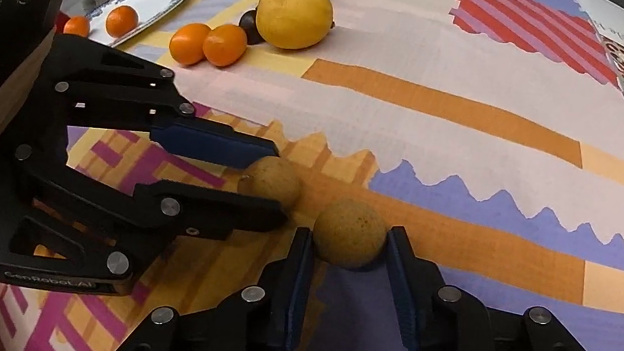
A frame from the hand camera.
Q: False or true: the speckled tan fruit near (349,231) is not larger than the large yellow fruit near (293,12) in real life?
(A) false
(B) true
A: B
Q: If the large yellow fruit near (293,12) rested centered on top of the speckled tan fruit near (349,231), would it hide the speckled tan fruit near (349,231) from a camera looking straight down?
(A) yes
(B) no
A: A
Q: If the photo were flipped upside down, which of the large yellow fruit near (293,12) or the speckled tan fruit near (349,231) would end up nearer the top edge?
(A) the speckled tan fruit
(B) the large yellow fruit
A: A
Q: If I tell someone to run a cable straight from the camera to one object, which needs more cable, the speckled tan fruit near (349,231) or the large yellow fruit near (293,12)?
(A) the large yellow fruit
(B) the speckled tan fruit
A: A
